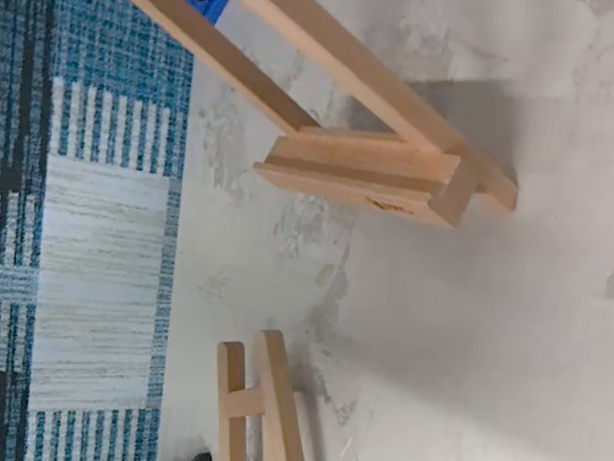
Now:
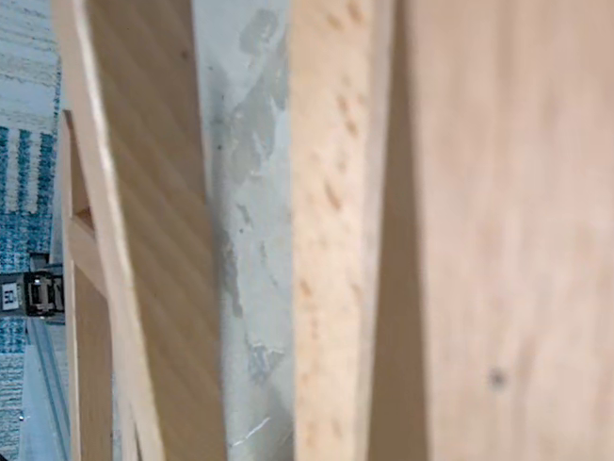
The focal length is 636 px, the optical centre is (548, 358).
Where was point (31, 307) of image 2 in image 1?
out of view
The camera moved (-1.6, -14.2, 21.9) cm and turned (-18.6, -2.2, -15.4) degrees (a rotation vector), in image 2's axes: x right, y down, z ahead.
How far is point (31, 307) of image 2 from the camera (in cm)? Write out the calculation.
In image 1: out of view, so can't triangulate
Depth ≈ 35.5 cm
